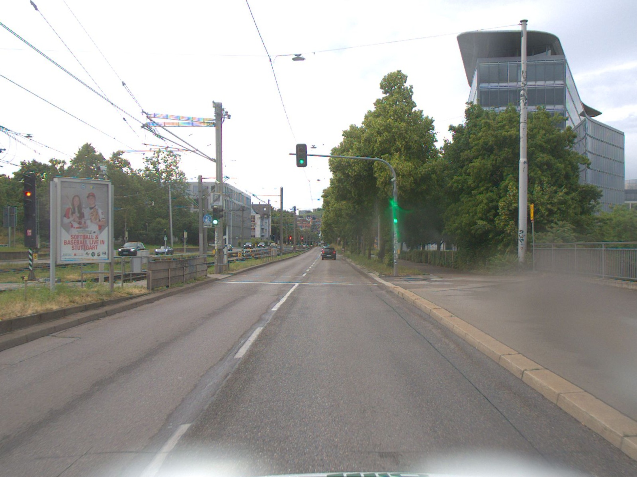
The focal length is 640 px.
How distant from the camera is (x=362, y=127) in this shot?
156ft

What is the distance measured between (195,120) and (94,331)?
21.8 metres

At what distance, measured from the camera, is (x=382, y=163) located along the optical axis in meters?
35.3

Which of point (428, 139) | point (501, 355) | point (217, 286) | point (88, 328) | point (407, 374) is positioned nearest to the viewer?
point (407, 374)

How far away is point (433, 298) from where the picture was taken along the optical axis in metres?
16.0

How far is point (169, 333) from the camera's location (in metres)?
10.7

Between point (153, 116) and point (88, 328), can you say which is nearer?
point (88, 328)

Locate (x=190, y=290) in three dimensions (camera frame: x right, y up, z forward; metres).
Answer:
(-4.13, -1.59, 20.95)

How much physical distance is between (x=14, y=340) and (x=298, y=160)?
22070mm

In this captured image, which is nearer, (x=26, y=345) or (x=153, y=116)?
(x=26, y=345)

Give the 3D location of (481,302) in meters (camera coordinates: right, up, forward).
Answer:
(3.87, -1.44, 15.07)

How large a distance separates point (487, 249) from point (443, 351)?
2788 cm

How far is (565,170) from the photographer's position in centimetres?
3100

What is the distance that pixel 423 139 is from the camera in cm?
3817

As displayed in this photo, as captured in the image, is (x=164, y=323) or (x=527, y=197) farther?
(x=527, y=197)

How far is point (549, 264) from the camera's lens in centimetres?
2631

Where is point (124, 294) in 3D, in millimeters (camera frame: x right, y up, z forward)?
(-4817, -1322, 16213)

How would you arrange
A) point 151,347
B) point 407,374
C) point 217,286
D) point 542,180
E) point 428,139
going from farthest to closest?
1. point 428,139
2. point 542,180
3. point 217,286
4. point 151,347
5. point 407,374

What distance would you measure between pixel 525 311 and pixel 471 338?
394cm

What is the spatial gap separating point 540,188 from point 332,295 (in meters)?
15.0

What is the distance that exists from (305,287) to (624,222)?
40.5m

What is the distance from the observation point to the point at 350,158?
3695 cm

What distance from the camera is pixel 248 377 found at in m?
7.18
